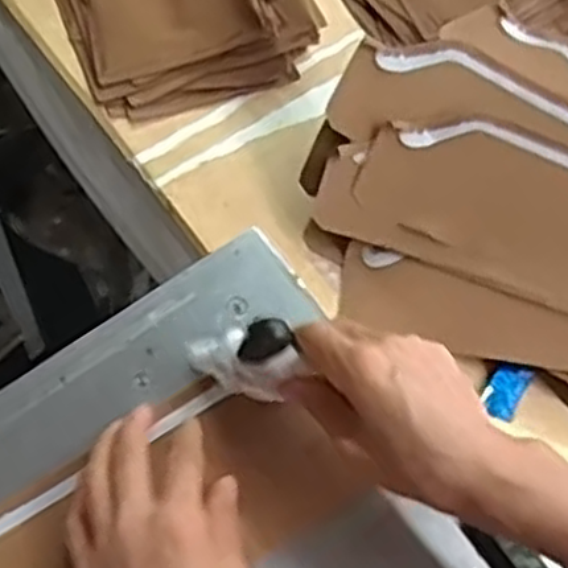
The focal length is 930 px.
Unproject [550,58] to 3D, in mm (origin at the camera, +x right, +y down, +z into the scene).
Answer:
(206, -176, 746)

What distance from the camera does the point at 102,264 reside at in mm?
1061

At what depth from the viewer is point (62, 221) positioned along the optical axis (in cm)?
105.5

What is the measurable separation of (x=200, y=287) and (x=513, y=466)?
0.218 meters

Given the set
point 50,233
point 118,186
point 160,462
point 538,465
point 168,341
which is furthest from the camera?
point 50,233

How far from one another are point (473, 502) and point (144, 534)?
149 millimetres

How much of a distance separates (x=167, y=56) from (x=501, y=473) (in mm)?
455

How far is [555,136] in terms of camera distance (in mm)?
688

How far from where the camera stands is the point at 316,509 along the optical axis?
53.4 cm

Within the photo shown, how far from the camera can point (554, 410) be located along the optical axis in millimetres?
698

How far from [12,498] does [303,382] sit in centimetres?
17.1

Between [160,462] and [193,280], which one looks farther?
[193,280]

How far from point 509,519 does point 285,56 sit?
17.70 inches

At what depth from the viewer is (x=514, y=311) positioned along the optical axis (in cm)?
69.6

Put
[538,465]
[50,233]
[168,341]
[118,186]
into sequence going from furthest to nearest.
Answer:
[50,233], [118,186], [168,341], [538,465]

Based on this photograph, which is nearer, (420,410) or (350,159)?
(420,410)

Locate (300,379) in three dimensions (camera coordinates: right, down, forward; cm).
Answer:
(0.8, 5.0, 49.7)

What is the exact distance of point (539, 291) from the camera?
69.3 centimetres

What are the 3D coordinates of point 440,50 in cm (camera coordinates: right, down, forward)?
(11.1, -16.7, 67.5)

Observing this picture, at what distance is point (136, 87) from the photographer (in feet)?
2.431

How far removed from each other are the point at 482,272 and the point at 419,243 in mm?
50

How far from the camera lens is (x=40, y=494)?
504 millimetres

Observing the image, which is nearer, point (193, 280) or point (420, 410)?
point (420, 410)
